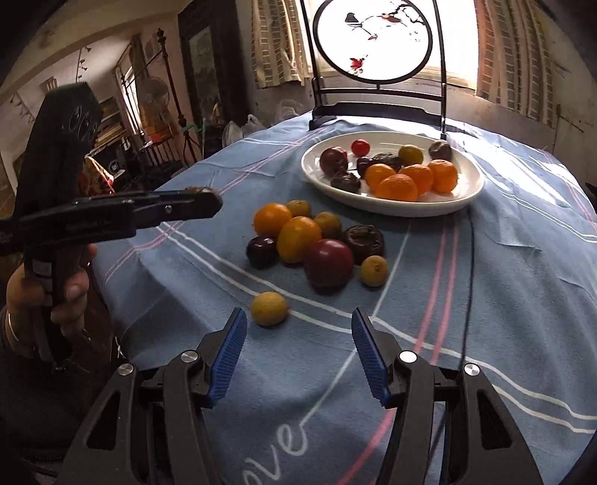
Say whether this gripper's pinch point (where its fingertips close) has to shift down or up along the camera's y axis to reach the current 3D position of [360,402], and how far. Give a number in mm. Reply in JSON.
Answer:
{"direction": "down", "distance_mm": 47}

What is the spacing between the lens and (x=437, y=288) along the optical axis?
0.527 ft

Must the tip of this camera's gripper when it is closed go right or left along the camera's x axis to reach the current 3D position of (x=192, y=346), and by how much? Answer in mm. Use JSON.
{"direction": "left", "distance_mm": 75}

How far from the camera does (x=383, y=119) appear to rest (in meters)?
0.56

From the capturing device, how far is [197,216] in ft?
0.48

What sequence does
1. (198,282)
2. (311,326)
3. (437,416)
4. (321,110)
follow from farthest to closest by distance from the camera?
(321,110) → (198,282) → (311,326) → (437,416)

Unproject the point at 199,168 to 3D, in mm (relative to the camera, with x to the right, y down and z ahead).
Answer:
(-217, -184, 437)

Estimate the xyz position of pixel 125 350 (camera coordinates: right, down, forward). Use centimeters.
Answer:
(-14.8, 8.2, 14.0)

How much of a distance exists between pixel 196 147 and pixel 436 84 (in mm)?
2025

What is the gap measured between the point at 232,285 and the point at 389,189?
0.18 m

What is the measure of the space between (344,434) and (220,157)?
1.708 ft

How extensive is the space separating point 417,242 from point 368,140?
25.3 cm

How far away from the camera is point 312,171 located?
0.30 meters

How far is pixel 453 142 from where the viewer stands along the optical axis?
401 millimetres

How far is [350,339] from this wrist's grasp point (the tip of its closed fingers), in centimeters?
4.1

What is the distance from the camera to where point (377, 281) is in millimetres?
165

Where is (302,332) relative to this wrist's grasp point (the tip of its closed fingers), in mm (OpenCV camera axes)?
(1, 18, 25)

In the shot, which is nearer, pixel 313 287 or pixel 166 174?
pixel 313 287

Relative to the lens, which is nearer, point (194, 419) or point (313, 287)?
point (194, 419)

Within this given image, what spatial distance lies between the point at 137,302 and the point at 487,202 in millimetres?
419

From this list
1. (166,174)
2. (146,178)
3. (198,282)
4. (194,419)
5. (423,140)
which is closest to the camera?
(194,419)

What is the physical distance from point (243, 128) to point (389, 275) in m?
1.42

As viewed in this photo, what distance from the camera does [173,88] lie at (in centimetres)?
150.3

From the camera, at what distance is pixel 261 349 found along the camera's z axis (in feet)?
0.48

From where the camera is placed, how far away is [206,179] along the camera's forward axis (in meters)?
0.40

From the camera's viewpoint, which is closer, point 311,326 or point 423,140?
point 311,326

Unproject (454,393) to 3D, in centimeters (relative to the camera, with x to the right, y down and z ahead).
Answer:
(5.7, 5.1, 5.9)
